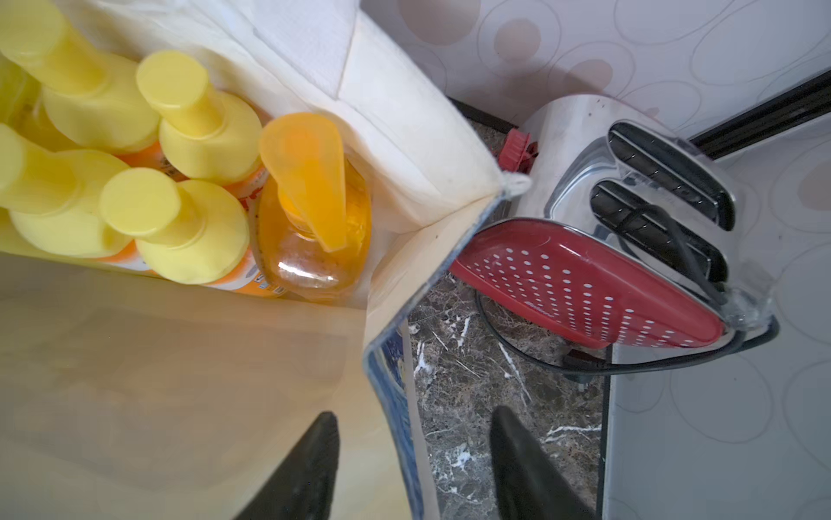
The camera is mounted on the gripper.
Operator: How far does the camera sit from the red white-dotted toaster located at <584, 278>?
Robot: 25.3 cm.
Operator: How far does the camera sit from the orange pump located at <314, 216>?
Robot: 10.9 cm.
Operator: Lateral offset, tool tip to the orange pump located at <314, 216>?
Robot: 3.8 cm left.
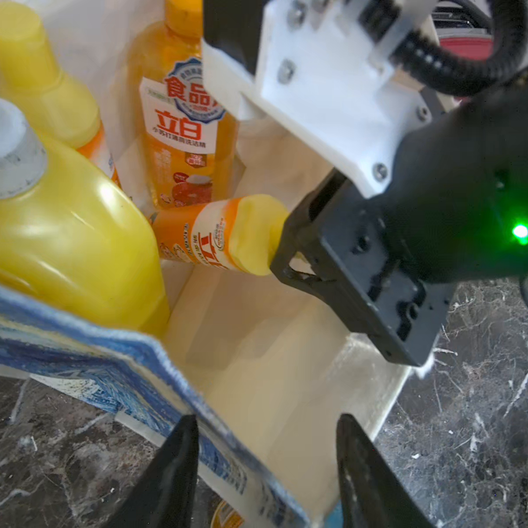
Operator: How far does the camera sit from the amber bottle located at <183, 127>?
Robot: 23.1 cm.
Operator: How far does the camera sit from the small yellow-capped bottle located at <39, 77>?
Robot: 13.9 cm.
Operator: Lateral offset, tool tip to the big yellow pump bottle located at <39, 229>?
Robot: 8.6 cm left.
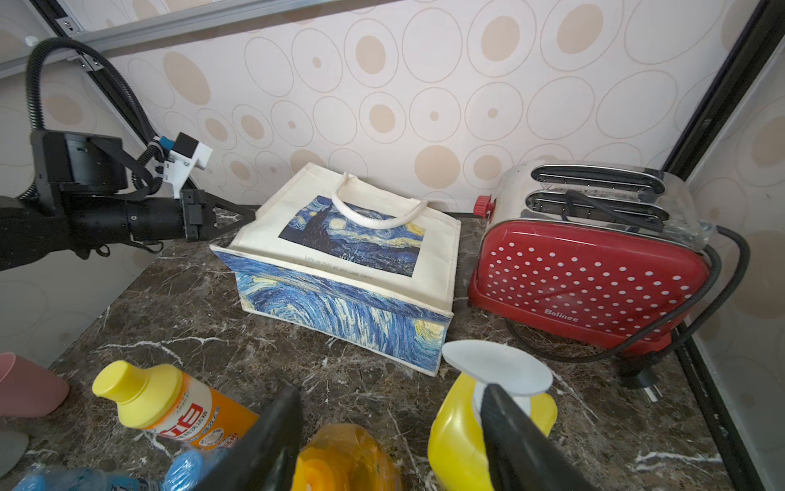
Operator: How far does the camera sit from the red dotted toaster?
Robot: 33.9 cm.
Operator: How far does the camera sit from the big yellow bottle?
Robot: 19.5 cm.
Operator: Lateral offset, tool tip to the shopping bag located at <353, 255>?
Robot: 6.5 cm left.
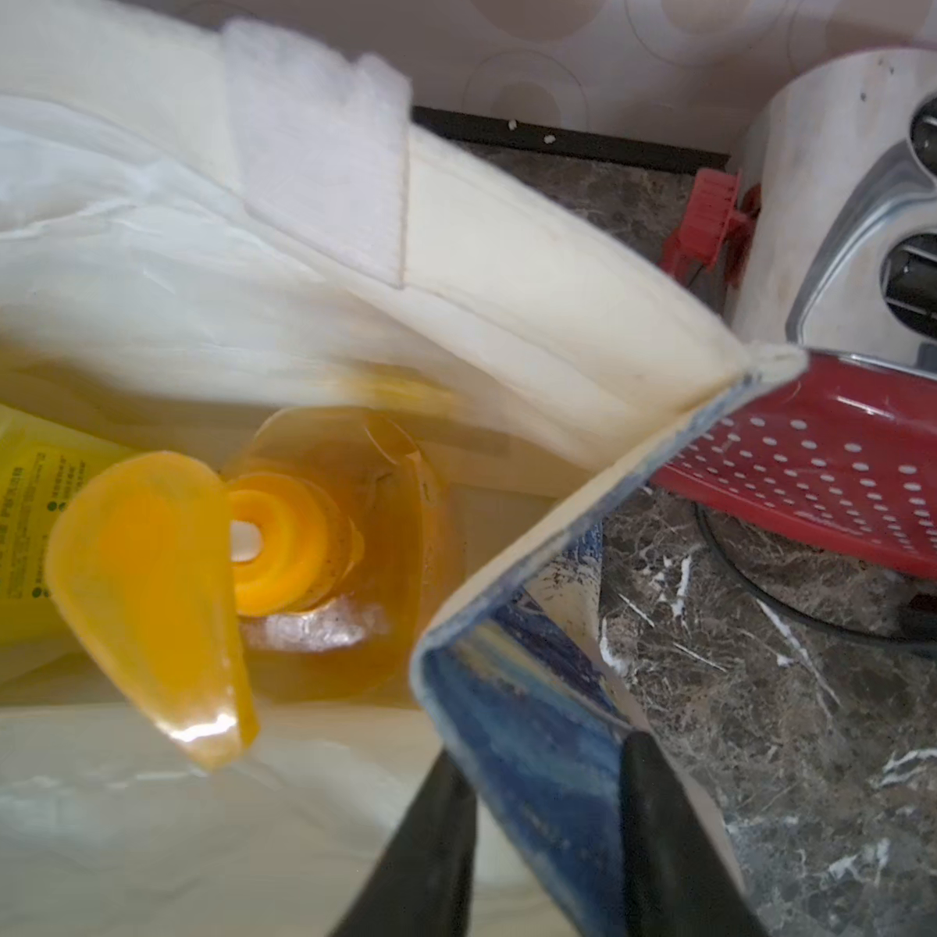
Operator: How far does the camera sit from the orange pump located at <318, 528>?
Robot: 14.0 cm.
Operator: Lateral offset, tool tip to the orange pump located at <318, 528>?
Robot: 6.2 cm left.
